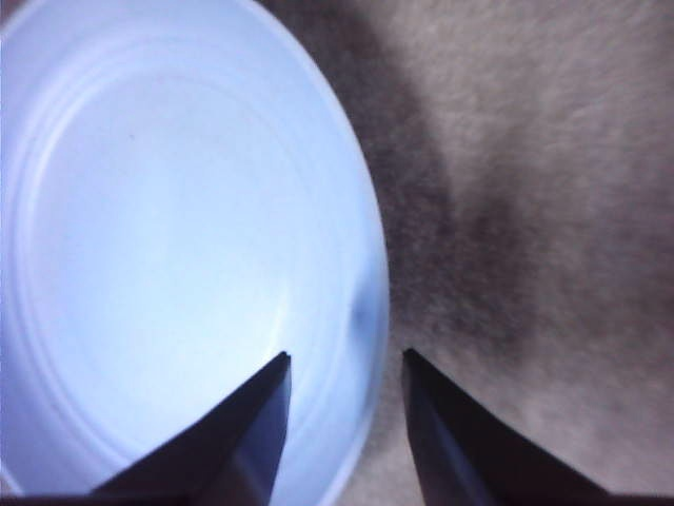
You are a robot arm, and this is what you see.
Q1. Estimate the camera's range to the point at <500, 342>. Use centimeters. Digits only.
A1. 12.9

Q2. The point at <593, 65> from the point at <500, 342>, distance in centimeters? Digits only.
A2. 7.3

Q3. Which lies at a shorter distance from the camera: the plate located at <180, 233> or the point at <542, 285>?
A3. point at <542, 285>

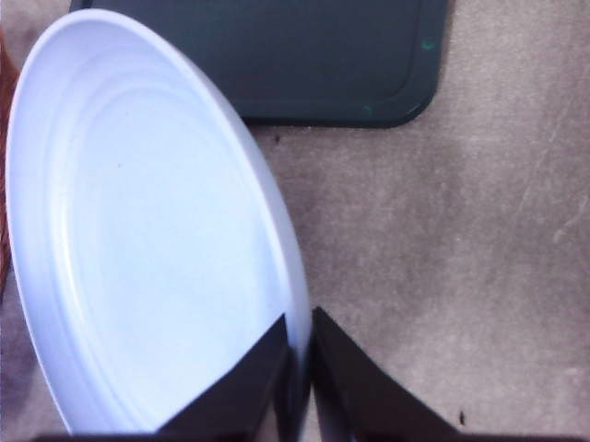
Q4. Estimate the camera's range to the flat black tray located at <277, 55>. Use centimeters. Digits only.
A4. 23.9

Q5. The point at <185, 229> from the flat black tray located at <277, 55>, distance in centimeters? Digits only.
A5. 13.1

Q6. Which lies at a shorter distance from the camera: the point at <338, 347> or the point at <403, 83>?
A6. point at <338, 347>

